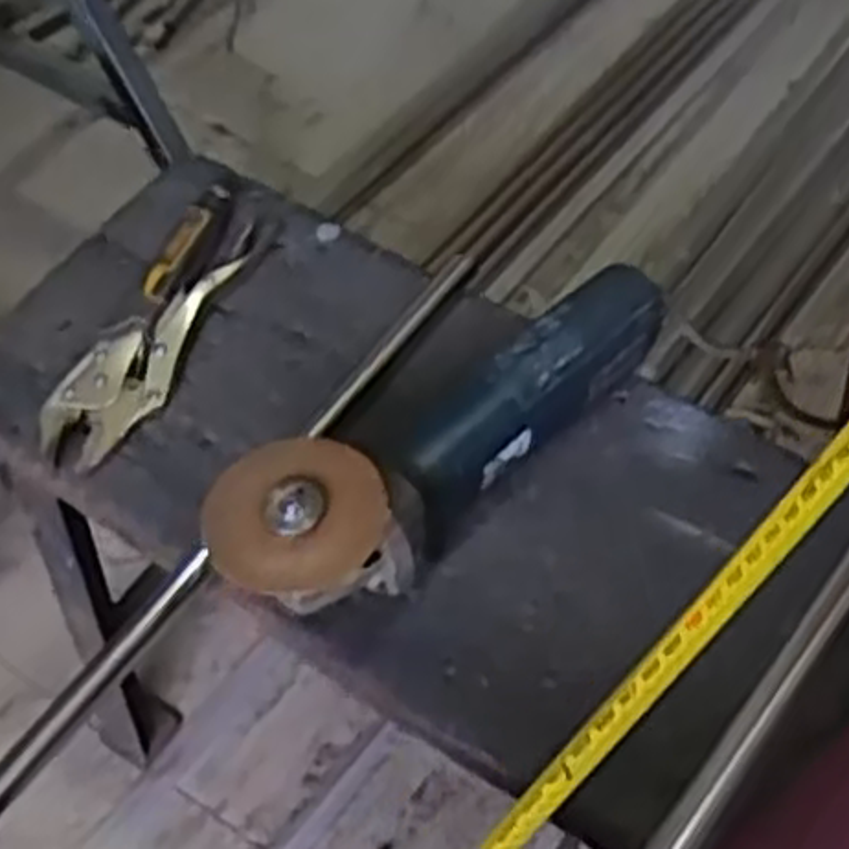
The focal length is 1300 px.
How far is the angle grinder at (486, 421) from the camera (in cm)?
70.8
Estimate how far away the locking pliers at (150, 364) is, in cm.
81.3
